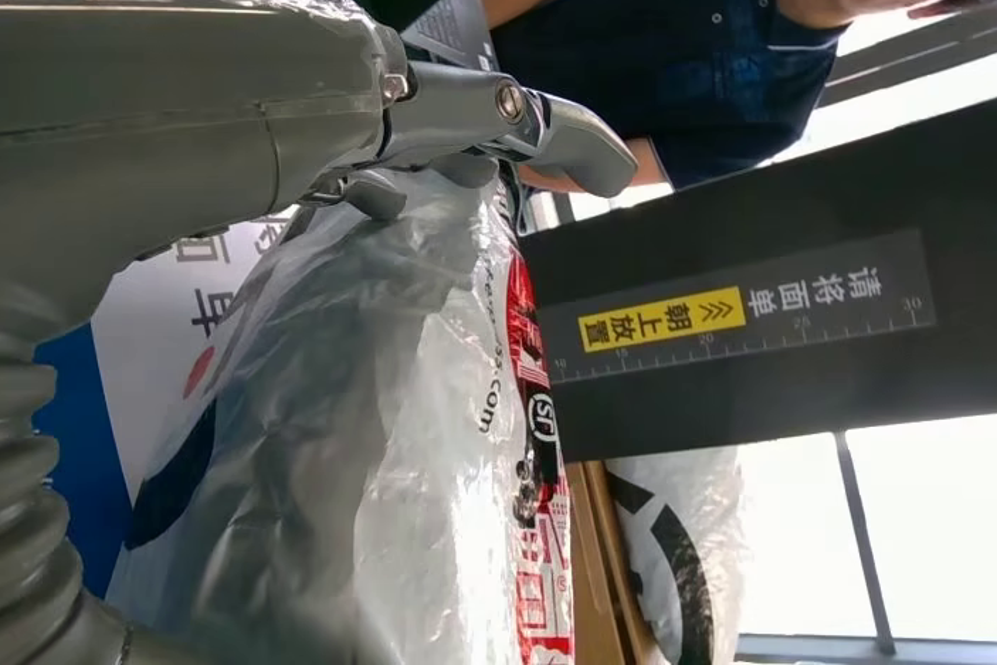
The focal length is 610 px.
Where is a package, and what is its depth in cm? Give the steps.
Pixel: (675, 491)
Endpoints: (630, 566), (744, 553)
Apparent size = sqrt((744 - 630)**2 + (566 - 553)**2) = 115 px
Real size ~ 7.7 cm
Depth = focal length * real size / apparent size = 610 * 7.7 / 115 = 40.8 cm
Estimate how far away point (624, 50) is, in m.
0.851
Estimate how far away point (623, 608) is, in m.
0.417
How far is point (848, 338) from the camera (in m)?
0.295
